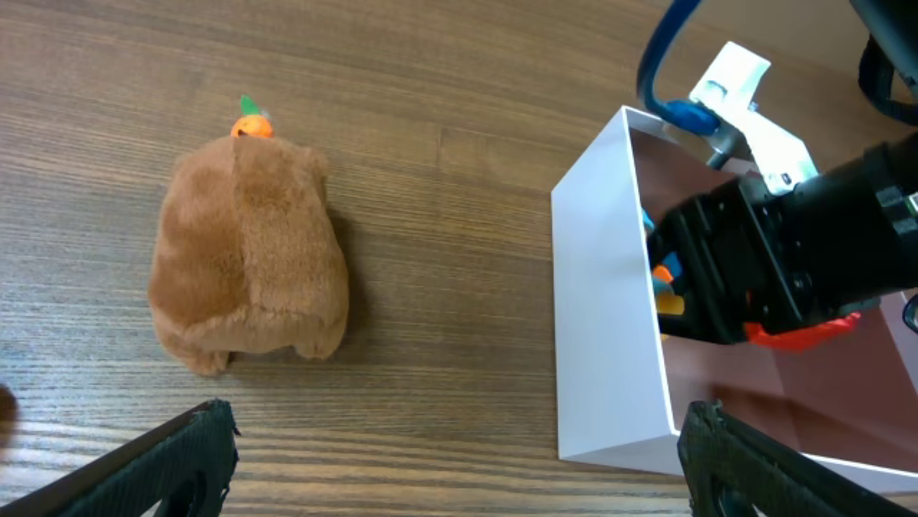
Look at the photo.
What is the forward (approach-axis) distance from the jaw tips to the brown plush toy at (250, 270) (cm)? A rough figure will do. 8cm more.
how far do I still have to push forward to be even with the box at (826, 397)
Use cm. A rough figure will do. The box at (826, 397) is 16cm ahead.
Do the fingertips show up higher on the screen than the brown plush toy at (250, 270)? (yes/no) No.
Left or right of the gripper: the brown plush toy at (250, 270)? Left, judging by the image.
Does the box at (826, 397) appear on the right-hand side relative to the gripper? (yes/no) yes
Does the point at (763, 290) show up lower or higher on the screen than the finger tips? The point at (763, 290) is higher in the image.
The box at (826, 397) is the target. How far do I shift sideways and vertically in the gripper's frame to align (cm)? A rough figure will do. Move the gripper 24cm to the right and 14cm down.
